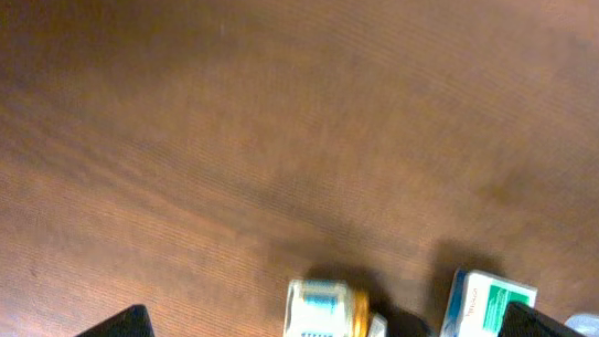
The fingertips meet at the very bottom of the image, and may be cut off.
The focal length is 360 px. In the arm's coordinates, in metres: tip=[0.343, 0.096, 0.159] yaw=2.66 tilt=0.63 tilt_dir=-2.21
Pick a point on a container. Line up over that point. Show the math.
Container: at (327, 313)
Where the gripper would land: (303, 285)
Offset right in the picture ~ 0.014 m
Offset up in the picture ~ -0.016 m
Picture right, in the arm's axes = (cos(yaw), sin(yaw)) = (cos(2.66), sin(2.66)) = (-0.886, 0.463)
Picture up, in the arm's axes = (-sin(yaw), cos(yaw)) = (-0.463, -0.886)
Move = offset right * picture right + offset up * picture up = 0.014 * (-0.886, 0.463) + (-0.016) * (-0.463, -0.886) = (-0.005, 0.021) m
Target = tip + move = (0.343, 0.096) + (-0.005, 0.021) = (0.338, 0.117) m
Distance to move = sqrt((-0.005)**2 + 0.021**2) = 0.022 m
Lined up to begin with (within 0.02 m)? 0.022 >= 0.02, so no
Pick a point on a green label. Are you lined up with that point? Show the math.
Green label: at (501, 296)
Where the gripper would land: (303, 285)
Offset right in the picture ~ 0.137 m
Offset up in the picture ~ -0.009 m
Picture right, in the arm's axes = (cos(yaw), sin(yaw)) = (cos(2.66), sin(2.66)) = (-0.886, 0.463)
Picture up, in the arm's axes = (-sin(yaw), cos(yaw)) = (-0.463, -0.886)
Move = offset right * picture right + offset up * picture up = 0.137 * (-0.886, 0.463) + (-0.009) * (-0.463, -0.886) = (-0.117, 0.071) m
Target = tip + move = (0.343, 0.096) + (-0.117, 0.071) = (0.226, 0.167) m
Distance to move = sqrt((-0.117)**2 + 0.071**2) = 0.137 m
Lined up (within 0.02 m)? 0.137 >= 0.02, so no
